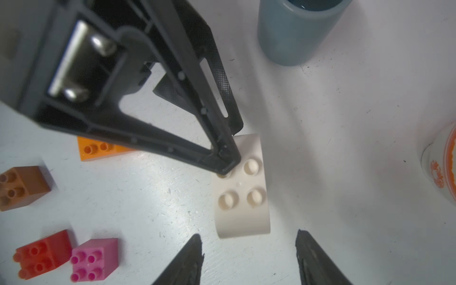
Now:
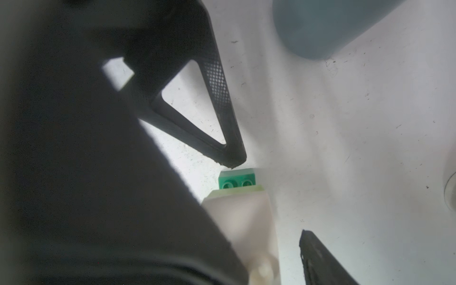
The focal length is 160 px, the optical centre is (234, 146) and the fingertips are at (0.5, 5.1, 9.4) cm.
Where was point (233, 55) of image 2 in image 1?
[232, 69]
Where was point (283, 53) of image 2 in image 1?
[268, 64]
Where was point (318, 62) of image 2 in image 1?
[296, 68]
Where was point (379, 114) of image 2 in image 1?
[350, 103]
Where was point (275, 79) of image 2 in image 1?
[264, 83]
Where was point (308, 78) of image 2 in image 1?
[289, 80]
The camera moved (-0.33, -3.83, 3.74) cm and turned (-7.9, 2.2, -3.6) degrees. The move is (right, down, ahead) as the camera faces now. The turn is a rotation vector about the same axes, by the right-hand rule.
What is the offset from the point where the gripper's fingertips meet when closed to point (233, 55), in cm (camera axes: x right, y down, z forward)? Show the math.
In image 1: (232, 69)
Lens distortion: small
With the camera's turn undone = (232, 69) rotated by (7.9, -2.2, 3.6) degrees = (231, 39)
Disparity in y = 39 - 55 = -16 px
Pixels from centre = 39 - 146 = -107 px
Depth = (focal length · move down - pixels from centre · move ahead) / disparity = (160 · (-3.83) - (-107) · 3.74) / (-16) = (-612.8 - (-400.18)) / (-16) = -212.62 / (-16) = 13.3 cm
Right of the camera ≈ -0.1 cm
Down from the camera ≈ -7.0 cm
Offset = (right, down, depth) - fingertips = (-0.1, -7.0, 13.3) - (0.5, 5.1, 9.4) = (-0.6, -12.1, 3.9) cm
Between the fingers? no
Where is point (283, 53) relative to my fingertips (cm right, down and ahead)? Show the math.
In image 1: (268, 64)
Lens distortion: small, but non-square pixels can throw off triangulation
Estimated depth ≈ 14.5 cm
Right of the camera ≈ 4.5 cm
Down from the camera ≈ -7.9 cm
Offset = (right, down, depth) - fingertips = (4.5, -7.9, 14.5) - (0.5, 5.1, 9.4) = (4.0, -13.0, 5.1) cm
Between the fingers? no
